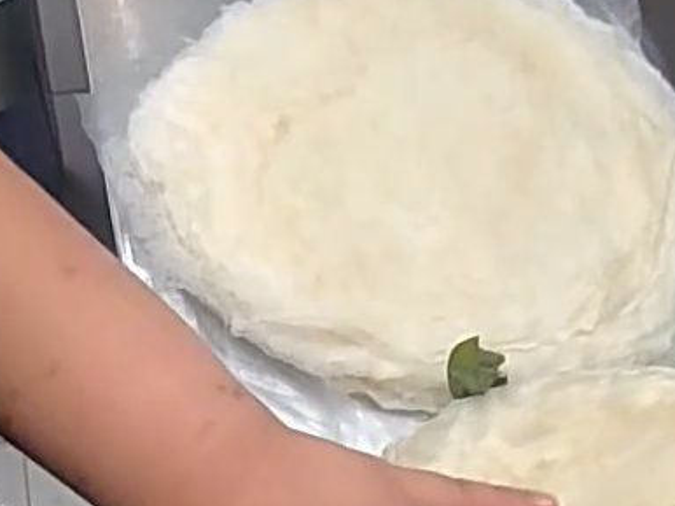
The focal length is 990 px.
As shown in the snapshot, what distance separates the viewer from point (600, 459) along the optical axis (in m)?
0.418

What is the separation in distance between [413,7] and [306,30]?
64 millimetres

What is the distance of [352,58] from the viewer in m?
0.552

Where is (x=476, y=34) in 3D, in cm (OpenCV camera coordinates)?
(7.8, -12.2, 57.0)

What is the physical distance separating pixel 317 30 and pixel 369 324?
18.7 centimetres

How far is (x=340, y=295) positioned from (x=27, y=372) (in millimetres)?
175

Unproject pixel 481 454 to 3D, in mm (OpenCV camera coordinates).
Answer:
(60, 84, 412)

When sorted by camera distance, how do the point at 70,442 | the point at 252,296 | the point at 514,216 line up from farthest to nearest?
1. the point at 514,216
2. the point at 252,296
3. the point at 70,442

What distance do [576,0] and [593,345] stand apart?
230 millimetres

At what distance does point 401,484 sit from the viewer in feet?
1.185

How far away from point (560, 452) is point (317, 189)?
17.8 centimetres

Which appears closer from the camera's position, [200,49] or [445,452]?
[445,452]

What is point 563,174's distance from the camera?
517mm

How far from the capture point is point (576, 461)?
0.418 m

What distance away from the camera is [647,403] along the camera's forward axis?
42.6 cm

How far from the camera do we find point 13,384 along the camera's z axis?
0.332m

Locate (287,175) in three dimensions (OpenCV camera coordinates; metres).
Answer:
(-0.025, -0.038, 0.503)

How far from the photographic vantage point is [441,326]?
461 millimetres

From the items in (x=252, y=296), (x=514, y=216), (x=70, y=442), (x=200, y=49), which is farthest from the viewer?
(x=200, y=49)

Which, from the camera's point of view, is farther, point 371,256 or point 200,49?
point 200,49

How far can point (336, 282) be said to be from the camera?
0.471 meters

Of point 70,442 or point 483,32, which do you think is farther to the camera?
point 483,32

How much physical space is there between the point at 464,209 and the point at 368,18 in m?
0.135
